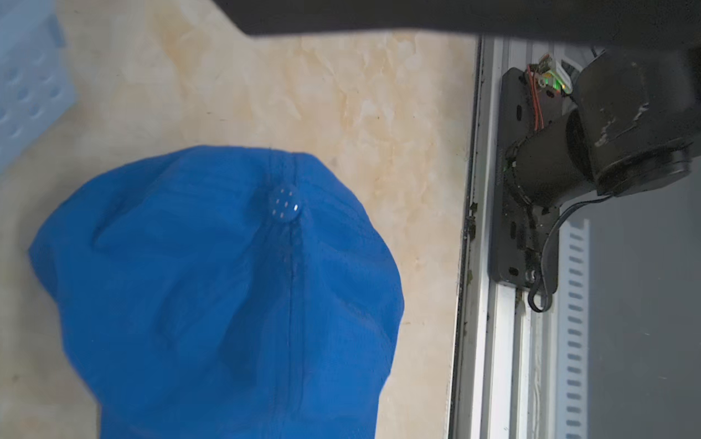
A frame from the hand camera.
Which has the larger depth value, the spot at pixel (551,328) or the spot at pixel (602,137)?
=> spot at pixel (551,328)
How far away does the spot at pixel (372,213) sit from the point where this was shot? Use cm.
=> 29.1
How far away from the viewer does the spot at pixel (640,328) sit? Use cm.
=> 37.7
how much further back is the spot at pixel (481,252) compared to the spot at pixel (279,404)
Use cm.
=> 17.7
Estimate the camera's range to the spot at pixel (313,272). Use cm.
=> 15.3
